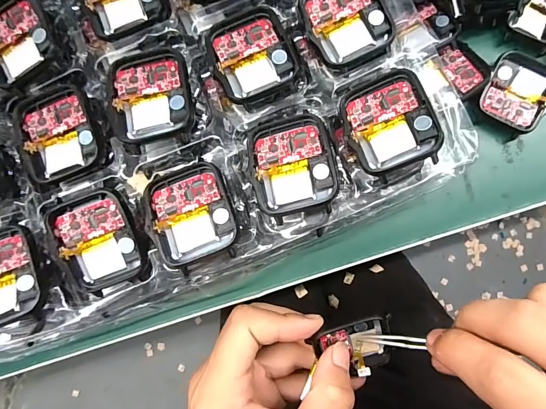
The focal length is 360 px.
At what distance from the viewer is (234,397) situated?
6.72 inches

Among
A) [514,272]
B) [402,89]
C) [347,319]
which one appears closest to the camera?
[402,89]

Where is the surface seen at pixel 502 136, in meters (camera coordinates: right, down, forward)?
(0.139, -0.041, 0.207)

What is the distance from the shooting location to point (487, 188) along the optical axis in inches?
8.15

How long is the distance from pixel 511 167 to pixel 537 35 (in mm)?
80

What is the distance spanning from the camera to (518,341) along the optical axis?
0.427ft

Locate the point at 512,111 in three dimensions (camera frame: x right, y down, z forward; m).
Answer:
(0.141, -0.055, 0.200)

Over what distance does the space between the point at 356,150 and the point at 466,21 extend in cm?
12.4

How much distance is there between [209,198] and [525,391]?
14.5 centimetres

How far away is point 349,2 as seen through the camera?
0.17 metres

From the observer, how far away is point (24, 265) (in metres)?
0.18

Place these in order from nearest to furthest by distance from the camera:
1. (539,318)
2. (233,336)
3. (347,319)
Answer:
(539,318) < (233,336) < (347,319)

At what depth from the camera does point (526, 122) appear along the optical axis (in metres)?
0.20

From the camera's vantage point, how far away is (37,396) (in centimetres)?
93.0

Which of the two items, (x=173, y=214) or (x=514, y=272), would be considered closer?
(x=173, y=214)

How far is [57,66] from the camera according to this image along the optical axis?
0.593 feet

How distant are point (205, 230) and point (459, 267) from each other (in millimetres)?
877

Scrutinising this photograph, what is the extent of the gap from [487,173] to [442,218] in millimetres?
39

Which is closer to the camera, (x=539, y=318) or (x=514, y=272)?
(x=539, y=318)

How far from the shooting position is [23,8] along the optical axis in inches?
7.29

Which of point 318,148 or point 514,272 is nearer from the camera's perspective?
point 318,148

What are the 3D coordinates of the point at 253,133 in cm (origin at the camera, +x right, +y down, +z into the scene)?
(-0.9, -3.3, 16.9)
